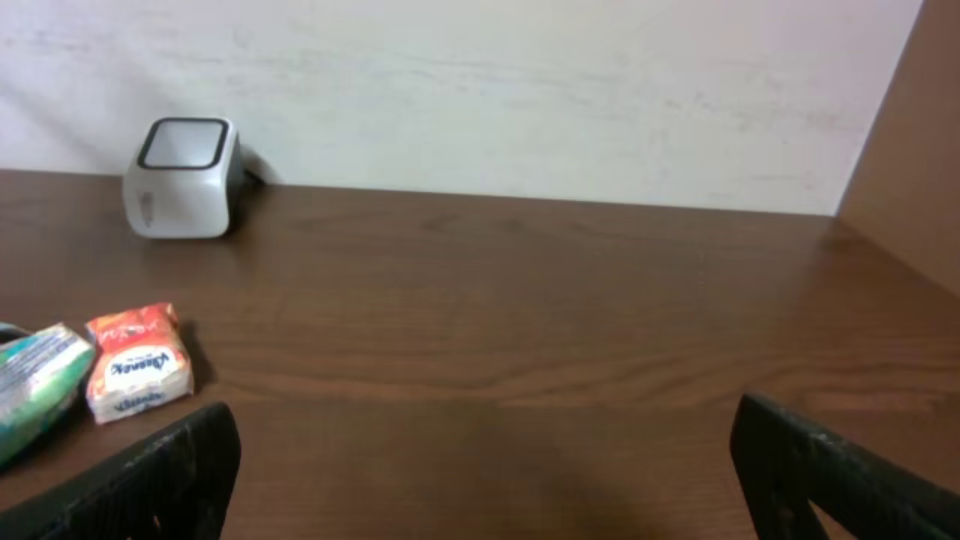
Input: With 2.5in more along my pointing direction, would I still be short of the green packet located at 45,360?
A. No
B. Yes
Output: B.
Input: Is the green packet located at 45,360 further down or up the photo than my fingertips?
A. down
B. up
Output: B.
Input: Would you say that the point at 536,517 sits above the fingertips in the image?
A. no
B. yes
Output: A.
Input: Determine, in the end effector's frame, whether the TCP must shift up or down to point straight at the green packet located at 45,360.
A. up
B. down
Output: B.
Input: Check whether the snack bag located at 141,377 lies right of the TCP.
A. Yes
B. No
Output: B.
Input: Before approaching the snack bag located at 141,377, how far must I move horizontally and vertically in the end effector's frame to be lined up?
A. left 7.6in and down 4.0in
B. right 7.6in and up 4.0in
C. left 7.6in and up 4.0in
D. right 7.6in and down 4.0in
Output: A.
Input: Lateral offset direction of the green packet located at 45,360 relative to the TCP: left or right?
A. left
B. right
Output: A.
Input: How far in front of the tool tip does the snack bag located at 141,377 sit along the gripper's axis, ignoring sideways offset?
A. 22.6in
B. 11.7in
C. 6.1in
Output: C.
